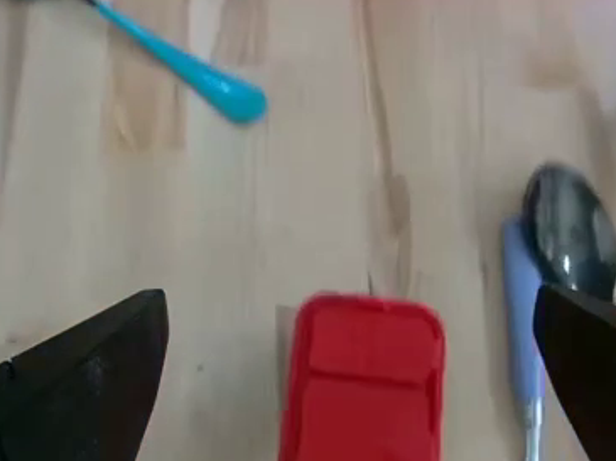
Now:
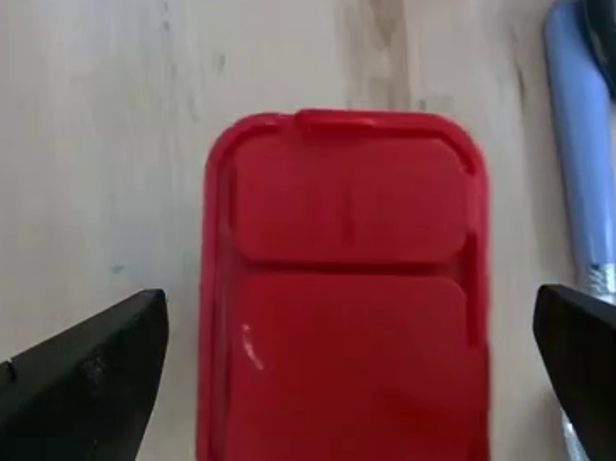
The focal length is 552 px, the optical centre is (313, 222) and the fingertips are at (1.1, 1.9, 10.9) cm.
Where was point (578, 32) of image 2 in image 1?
[523, 241]
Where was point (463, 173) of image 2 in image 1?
[432, 338]
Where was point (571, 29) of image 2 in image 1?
[518, 239]
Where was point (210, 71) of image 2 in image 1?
[276, 238]
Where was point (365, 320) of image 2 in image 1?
[373, 410]
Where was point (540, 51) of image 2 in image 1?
[499, 250]
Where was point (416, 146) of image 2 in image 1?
[409, 321]
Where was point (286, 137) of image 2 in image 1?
[341, 308]
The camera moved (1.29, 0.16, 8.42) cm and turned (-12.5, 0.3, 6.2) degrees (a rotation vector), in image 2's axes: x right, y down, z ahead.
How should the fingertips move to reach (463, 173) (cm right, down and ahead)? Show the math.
Match in image 1: (432, 338)
Lens distortion: small
Without the rotation = (432, 338) rotated by (12.5, -0.3, -6.2) degrees = (432, 203)
Parallax in x = 432 − 463 = -31 px
Pixels from centre = 432 − 313 = 119 px
Depth = (focal length × move right − pixels from centre × move ahead) / parallax = (552 × 1.29 − 119 × 8.42) / (-31) = (712.08 − 1001.98) / (-31) = -289.9 / (-31) = 9.4 cm
Right of the camera = (x − centre x) × depth / focal length = (463 − 313) × 9.4 / 552 = 2.6 cm
Down from the camera = (y − centre y) × depth / focal length = (173 − 222) × 9.4 / 552 = -0.8 cm
From the fingertips = (right, down, depth) − fingertips = (2.6, -0.8, 9.4) − (1.1, 1.9, 10.9) = (1.5, -2.7, -1.5) cm
Would the fingertips close on that exact spot? no
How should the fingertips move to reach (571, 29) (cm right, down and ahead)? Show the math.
Match in image 1: (518, 239)
Lens distortion: small
Without the rotation = (518, 239) rotated by (12.5, -0.3, -6.2) degrees = (513, 95)
Parallax in y = 95 − 29 = 66 px
Pixels from centre = 95 − 222 = -127 px
Depth = (focal length × move down − pixels from centre × move ahead) / parallax = (552 × 0.16 − (-127) × 8.42) / 66 = (88.32 − (-1069.34)) / 66 = 1157.66 / 66 = 17.5 cm
Right of the camera = (x − centre x) × depth / focal length = (571 − 313) × 17.5 / 552 = 8.2 cm
Down from the camera = (y − centre y) × depth / focal length = (29 − 222) × 17.5 / 552 = -6.1 cm
From the fingertips = (right, down, depth) − fingertips = (8.2, -6.1, 17.5) − (1.1, 1.9, 10.9) = (7.1, -8.0, 6.6) cm
Would the fingertips close on that exact spot? no
